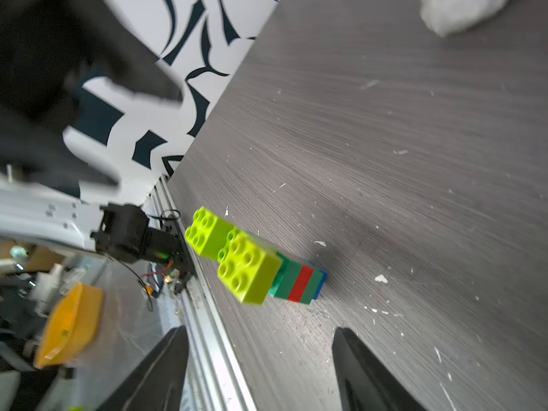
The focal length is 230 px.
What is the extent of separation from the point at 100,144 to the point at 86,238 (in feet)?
1.188

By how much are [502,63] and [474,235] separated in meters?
0.160

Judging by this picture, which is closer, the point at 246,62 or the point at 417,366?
the point at 417,366

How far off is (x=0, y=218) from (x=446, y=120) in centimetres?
59.5

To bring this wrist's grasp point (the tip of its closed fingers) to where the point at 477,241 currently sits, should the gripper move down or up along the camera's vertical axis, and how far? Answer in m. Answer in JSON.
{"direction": "up", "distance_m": 0.024}

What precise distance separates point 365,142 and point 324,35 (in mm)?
262

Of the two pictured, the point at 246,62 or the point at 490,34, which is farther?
the point at 246,62

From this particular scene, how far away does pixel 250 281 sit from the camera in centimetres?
14.1

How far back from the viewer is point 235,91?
24.19 inches

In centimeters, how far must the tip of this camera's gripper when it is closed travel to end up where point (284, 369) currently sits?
20.6

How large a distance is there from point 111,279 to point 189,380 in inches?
20.78

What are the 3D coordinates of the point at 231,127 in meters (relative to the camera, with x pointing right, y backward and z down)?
(-0.104, -0.555, -0.175)

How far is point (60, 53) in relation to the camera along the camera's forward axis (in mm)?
136

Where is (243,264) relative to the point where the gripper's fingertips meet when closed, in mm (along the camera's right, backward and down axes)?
(-17, -53, -16)

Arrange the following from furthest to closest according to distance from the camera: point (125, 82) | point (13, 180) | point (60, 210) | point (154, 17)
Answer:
point (154, 17) → point (60, 210) → point (125, 82) → point (13, 180)

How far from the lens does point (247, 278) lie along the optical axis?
5.61 inches

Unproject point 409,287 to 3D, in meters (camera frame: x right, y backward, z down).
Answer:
(0.122, -0.212, 0.069)

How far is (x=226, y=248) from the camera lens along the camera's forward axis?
18.0cm

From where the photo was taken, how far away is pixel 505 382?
15.9 centimetres

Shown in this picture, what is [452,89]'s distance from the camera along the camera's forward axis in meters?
0.249

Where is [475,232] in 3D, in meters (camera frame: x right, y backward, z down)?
(0.166, -0.197, 0.020)

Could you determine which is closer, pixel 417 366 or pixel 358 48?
pixel 417 366

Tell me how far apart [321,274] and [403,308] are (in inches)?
2.97

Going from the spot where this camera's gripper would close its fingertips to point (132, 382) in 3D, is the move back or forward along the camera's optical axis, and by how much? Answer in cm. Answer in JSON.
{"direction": "back", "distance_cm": 3.1}

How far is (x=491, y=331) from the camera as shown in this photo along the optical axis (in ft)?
0.562

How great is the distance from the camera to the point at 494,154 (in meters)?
0.207

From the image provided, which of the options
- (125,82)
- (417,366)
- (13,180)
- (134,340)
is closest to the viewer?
(13,180)
